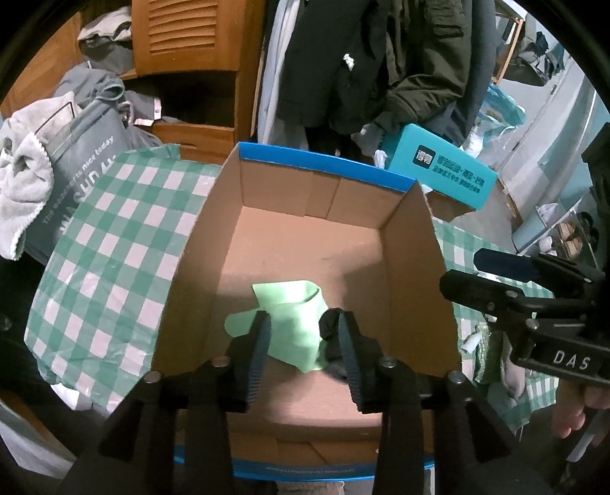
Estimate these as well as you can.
please estimate depth for the point at (x=280, y=132)
(Unit: millimeters) Answer in JSON.
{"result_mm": 638}
depth check: the point at (x=318, y=362) vs the point at (x=140, y=228), which is farther
Answer in JSON.
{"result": "point at (x=140, y=228)"}
Depth of the point at (x=197, y=294) from the viewer (millimeters)? Answer in JSON.
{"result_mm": 199}
